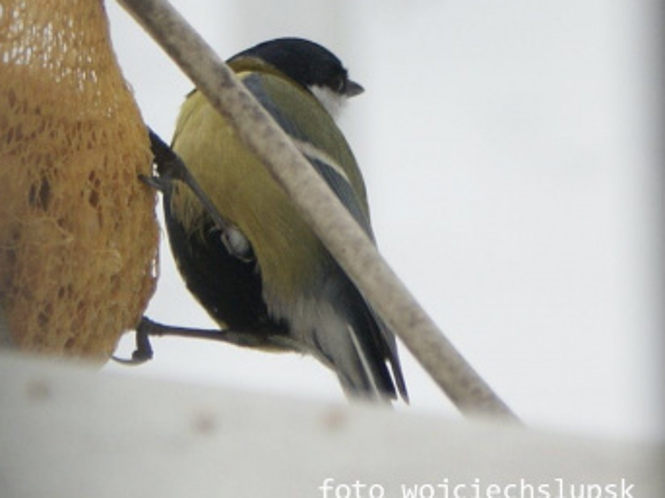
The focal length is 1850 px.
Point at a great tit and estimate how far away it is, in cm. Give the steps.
Position in the image: (266, 223)
Endpoints: (239, 53), (348, 394)
Apparent size = √((348 - 239)² + (394 - 53)²) = 358 px
Physical size ≈ 12.5 cm
Distance from the camera = focal length × physical size / apparent size = 1850 × 12.5 / 358 = 64.6 cm
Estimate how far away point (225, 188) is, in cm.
64.2
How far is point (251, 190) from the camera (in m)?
0.646
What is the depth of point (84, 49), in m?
0.526
